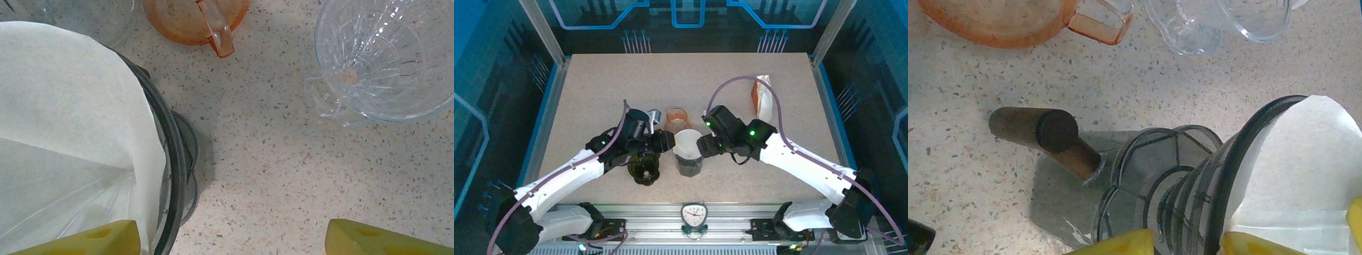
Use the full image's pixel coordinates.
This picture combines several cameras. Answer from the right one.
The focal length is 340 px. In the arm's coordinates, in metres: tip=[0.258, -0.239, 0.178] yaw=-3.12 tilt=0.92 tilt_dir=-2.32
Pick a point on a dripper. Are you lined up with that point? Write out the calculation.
Dripper: at (1197, 203)
Spot straight below the gripper: (1187, 249)
Gap right in the image ≈ 0.010 m
Gap up in the image ≈ 0.011 m
Image right, in the arm's axes = (cos(yaw), sin(yaw)) = (cos(-3.12), sin(-3.12)) = (-1.000, -0.022)
Image up, in the arm's axes = (-sin(yaw), cos(yaw)) = (0.022, -1.000)
Move = gap right · image right + gap up · image up = 0.010 · (-1.000, -0.022) + 0.011 · (0.022, -1.000) = (-0.010, -0.011) m
New position = tip + move = (0.258, -0.239) + (-0.010, -0.011) = (0.248, -0.250) m
Distance to move = √((-0.010)² + (-0.011)²) = 0.015 m
Lined up (within 0.02 m)? 0.015 < 0.02, so yes
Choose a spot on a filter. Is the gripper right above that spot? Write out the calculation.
Filter: at (1311, 164)
Spot straight below the gripper: (1187, 249)
Gap right in the image ≈ 0.064 m
Gap up in the image ≈ 0.024 m
Image right, in the arm's axes = (cos(yaw), sin(yaw)) = (cos(-3.12), sin(-3.12)) = (-1.000, -0.022)
Image up, in the arm's axes = (-sin(yaw), cos(yaw)) = (0.022, -1.000)
Move = gap right · image right + gap up · image up = 0.064 · (-1.000, -0.022) + 0.024 · (0.022, -1.000) = (-0.063, -0.025) m
New position = tip + move = (0.258, -0.239) + (-0.063, -0.025) = (0.195, -0.264) m
Distance to move = √((-0.063)² + (-0.025)²) = 0.068 m
Lined up (within 0.02 m)? 0.068 ≥ 0.02, so no
